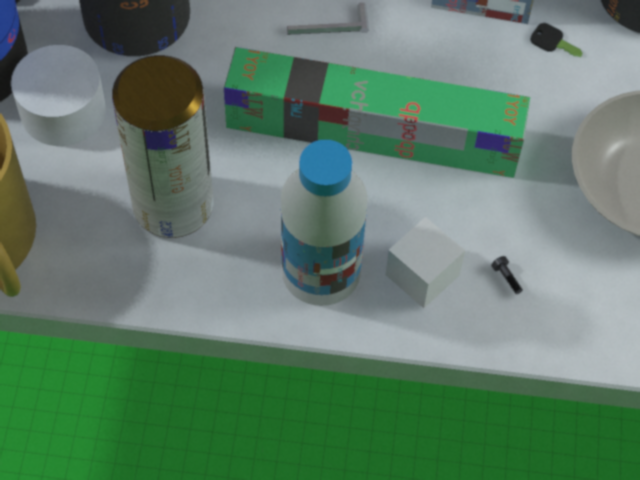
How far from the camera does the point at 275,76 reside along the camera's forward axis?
3.084ft

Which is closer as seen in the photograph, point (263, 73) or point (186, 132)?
point (186, 132)

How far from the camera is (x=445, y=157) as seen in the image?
95.5 centimetres

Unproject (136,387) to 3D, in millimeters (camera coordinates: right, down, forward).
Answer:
(-221, 177, 1732)

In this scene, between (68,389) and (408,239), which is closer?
(408,239)

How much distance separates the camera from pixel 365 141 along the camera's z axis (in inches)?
37.69

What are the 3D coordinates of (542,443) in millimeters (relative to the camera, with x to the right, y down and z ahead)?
(264, 241, 1707)

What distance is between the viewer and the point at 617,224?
35.92 inches

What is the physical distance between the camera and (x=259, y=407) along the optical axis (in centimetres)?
172.2

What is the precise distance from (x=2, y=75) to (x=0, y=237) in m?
0.139

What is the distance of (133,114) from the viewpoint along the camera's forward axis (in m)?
0.820

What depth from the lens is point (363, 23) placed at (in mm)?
1015

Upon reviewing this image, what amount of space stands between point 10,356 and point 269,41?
857mm

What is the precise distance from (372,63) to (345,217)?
0.208m

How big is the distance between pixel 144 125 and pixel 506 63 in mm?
303

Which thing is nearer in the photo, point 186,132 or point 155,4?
point 186,132

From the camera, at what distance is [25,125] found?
964 mm
